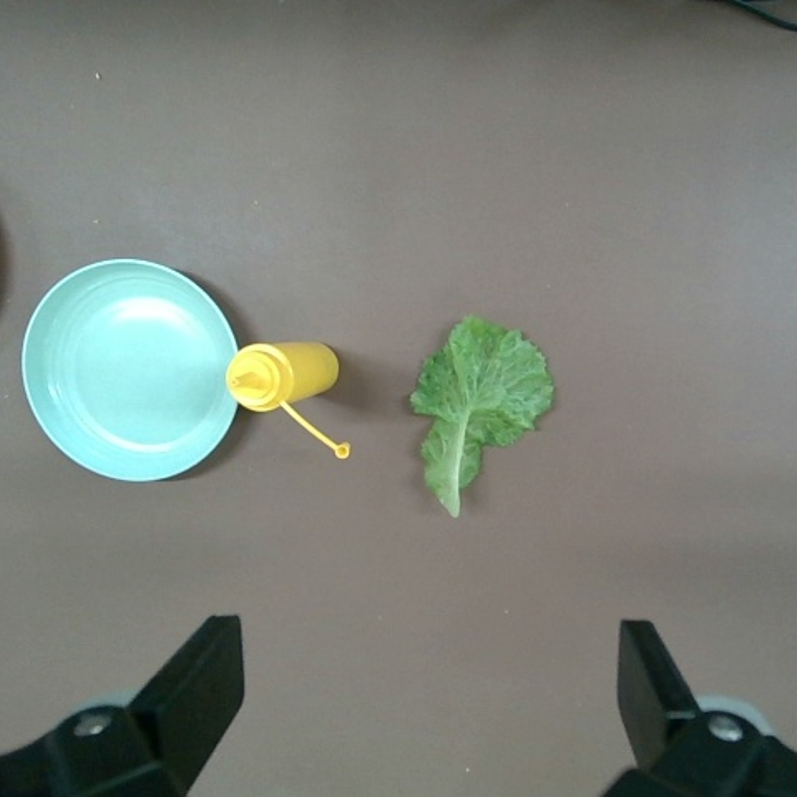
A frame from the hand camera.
Teleop check: in the wrist view, should I jog up or down to line up with the green lettuce leaf at 484,389, and how far?
[a] 0.023 m up
[b] 0.023 m down
Answer: [a]
Would the green lettuce leaf at 484,389 remain out ahead of the end effector after it moves 0.7 m forward?
[a] Yes
[b] No
Answer: [b]
How far must the arm move sideways so the gripper is aligned with the green lettuce leaf at 484,389?
Answer: 0.019 m right
